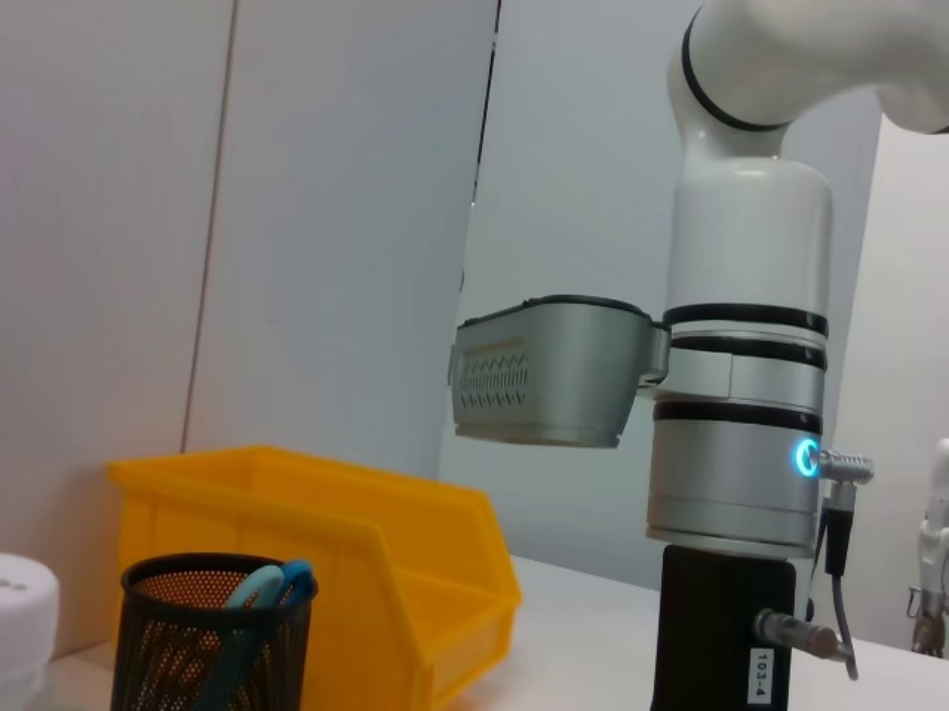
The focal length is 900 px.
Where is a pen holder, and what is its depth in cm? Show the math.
Pixel: (215, 639)
Opposite edges: (117, 631), (307, 631)
Apparent span = 307 − 117 = 190 px
Actual span ≈ 7.7 cm
Distance = focal length × actual span / apparent span = 900 × 7.7 / 190 = 36.5 cm
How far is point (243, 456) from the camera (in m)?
0.636
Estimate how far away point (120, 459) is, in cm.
56.4
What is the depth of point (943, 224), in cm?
243.8
